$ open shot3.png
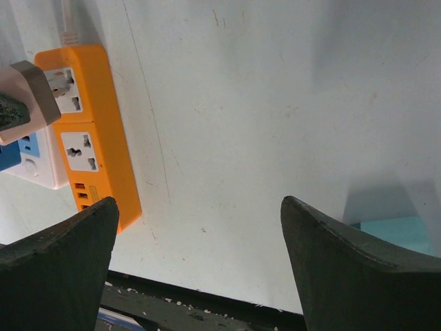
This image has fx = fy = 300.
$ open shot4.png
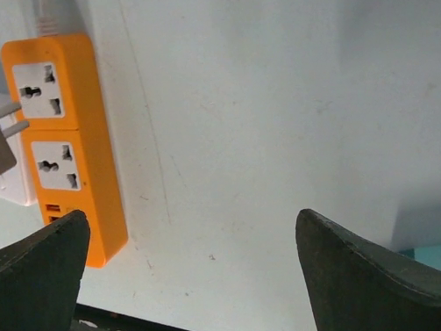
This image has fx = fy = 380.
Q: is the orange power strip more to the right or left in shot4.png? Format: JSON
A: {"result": "left"}
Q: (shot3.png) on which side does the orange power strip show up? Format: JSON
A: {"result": "left"}
